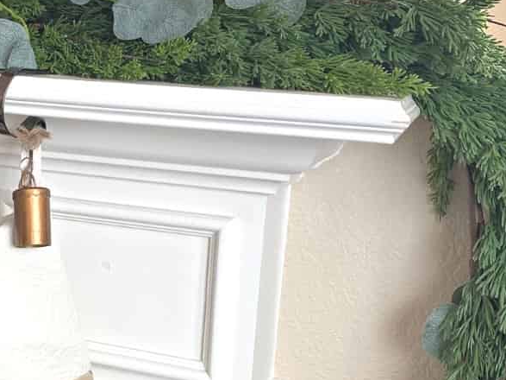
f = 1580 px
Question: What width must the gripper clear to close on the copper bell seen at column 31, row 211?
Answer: Roughly 0.1ft.

